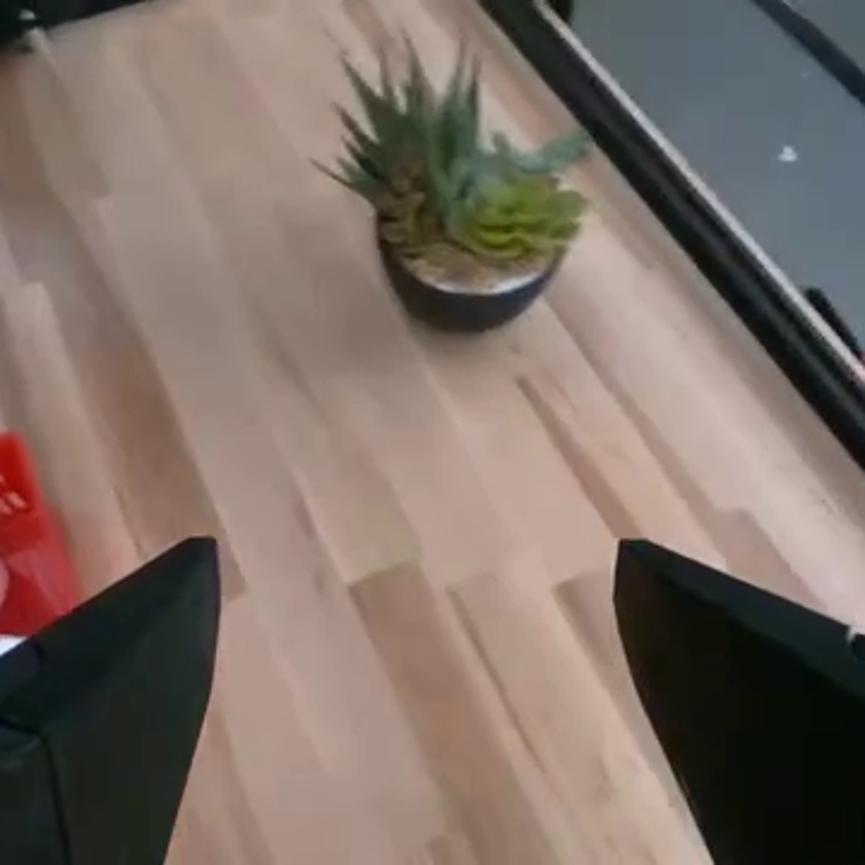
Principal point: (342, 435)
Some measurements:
(1) Give three numbers, x, y, z, in centimeters: the position of the small spiky green potted plant relative to the camera, with axes x right, y down, z forward.
Solution: (6.2, -11.2, 39.3)
